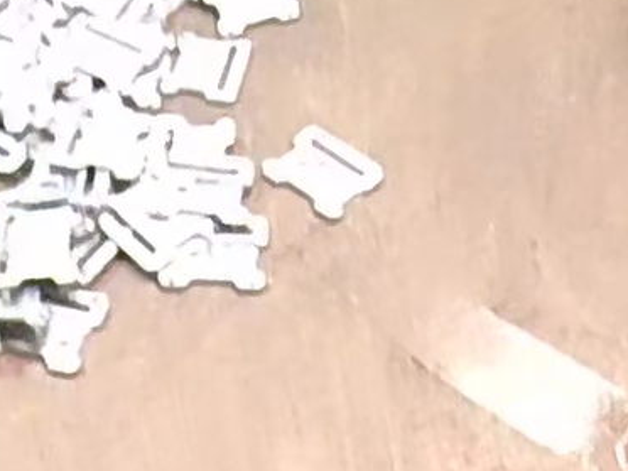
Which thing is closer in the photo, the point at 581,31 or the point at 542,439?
the point at 542,439

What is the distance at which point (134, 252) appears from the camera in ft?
1.855

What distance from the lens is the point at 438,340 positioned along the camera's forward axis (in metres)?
0.547

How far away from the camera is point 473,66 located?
66.9 centimetres

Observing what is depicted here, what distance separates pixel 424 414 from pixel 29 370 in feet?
0.592

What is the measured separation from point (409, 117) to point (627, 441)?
0.717 ft

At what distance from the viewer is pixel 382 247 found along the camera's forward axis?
0.578 meters

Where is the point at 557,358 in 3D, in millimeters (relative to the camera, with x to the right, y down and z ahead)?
(114, 57, 539)

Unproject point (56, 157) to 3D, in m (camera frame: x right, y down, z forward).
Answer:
(-0.133, -0.040, 0.593)

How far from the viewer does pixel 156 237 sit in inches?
22.42

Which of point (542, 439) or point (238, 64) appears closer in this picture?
point (542, 439)

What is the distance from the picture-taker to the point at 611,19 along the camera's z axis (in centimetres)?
69.8

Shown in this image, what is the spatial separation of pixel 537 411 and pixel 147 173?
0.229m

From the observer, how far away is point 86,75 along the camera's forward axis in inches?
24.90

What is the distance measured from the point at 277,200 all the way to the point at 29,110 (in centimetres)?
14.2

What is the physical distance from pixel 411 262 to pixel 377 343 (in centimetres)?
5.1

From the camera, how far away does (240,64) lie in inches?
25.85

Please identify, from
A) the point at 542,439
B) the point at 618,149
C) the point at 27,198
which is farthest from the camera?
the point at 618,149

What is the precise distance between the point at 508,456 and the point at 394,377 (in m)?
0.063

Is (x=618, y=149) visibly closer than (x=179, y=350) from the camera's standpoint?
No

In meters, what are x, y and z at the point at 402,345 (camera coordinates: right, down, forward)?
(0.042, 0.052, 0.545)

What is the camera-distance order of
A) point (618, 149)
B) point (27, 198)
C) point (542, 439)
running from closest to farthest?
1. point (542, 439)
2. point (27, 198)
3. point (618, 149)

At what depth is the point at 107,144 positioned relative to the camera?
0.603m
